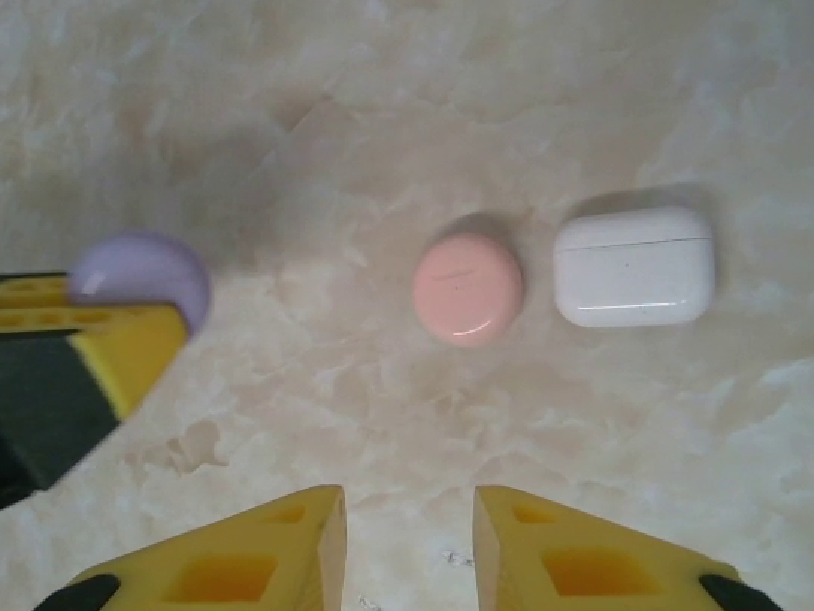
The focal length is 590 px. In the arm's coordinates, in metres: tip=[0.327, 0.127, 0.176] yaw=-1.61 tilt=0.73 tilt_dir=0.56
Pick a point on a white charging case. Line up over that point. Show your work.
White charging case: pixel (634, 266)
Spot straight below the gripper: (591, 426)
Offset right in the picture ≈ 0.022 m
Offset up in the picture ≈ 0.060 m
Picture right, in the arm's axes = (cos(yaw), sin(yaw)) = (cos(-1.61), sin(-1.61)) = (-0.039, -0.999)
Picture up, in the arm's axes = (-sin(yaw), cos(yaw)) = (0.999, -0.039)
Move = offset right × picture right + offset up × picture up = 0.022 × (-0.039, -0.999) + 0.060 × (0.999, -0.039) = (0.059, -0.024) m
New position = tip + move = (0.327, 0.127) + (0.059, -0.024) = (0.386, 0.103) m
Distance to move = √(0.059² + (-0.024)²) = 0.064 m
Already lined up (within 0.02 m)? 0.064 ≥ 0.02, so no
